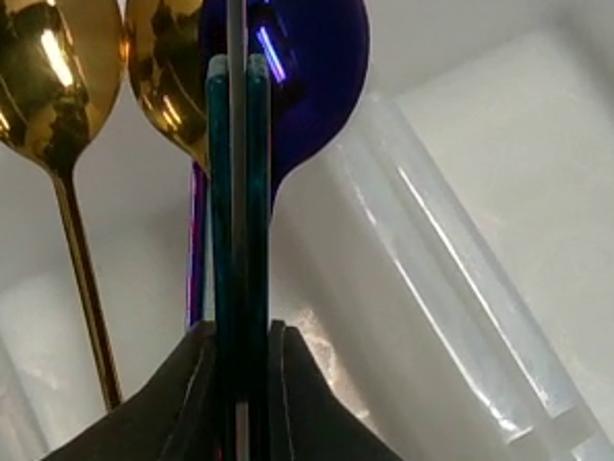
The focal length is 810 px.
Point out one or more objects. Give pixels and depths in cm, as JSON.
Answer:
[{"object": "teal handle", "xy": [257, 224], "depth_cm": 12.4}, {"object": "blue spoon", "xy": [313, 38], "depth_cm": 18.1}, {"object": "white tray", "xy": [447, 306], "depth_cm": 17.4}]

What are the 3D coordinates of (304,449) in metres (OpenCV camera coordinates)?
(0.000, 0.024, 0.088)

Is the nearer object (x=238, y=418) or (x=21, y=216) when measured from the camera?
(x=238, y=418)

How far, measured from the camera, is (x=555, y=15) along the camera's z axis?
275 mm

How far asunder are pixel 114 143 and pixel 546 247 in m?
0.139

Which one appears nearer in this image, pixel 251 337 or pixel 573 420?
pixel 251 337

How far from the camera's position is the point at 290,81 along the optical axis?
178 mm

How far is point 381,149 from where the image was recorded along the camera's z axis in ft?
0.609

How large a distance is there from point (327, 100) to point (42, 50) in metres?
0.065

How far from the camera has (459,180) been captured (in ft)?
0.875

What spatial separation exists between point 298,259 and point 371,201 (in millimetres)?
77

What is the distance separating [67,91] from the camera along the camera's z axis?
0.183 m

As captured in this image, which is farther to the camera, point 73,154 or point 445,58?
point 445,58

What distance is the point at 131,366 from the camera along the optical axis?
0.800 ft

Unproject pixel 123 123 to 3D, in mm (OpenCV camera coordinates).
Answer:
(-46, -27, 201)

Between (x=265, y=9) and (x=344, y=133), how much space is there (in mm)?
33

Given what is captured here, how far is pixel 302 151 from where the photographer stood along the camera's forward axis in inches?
7.19

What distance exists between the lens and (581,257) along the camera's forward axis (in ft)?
0.850
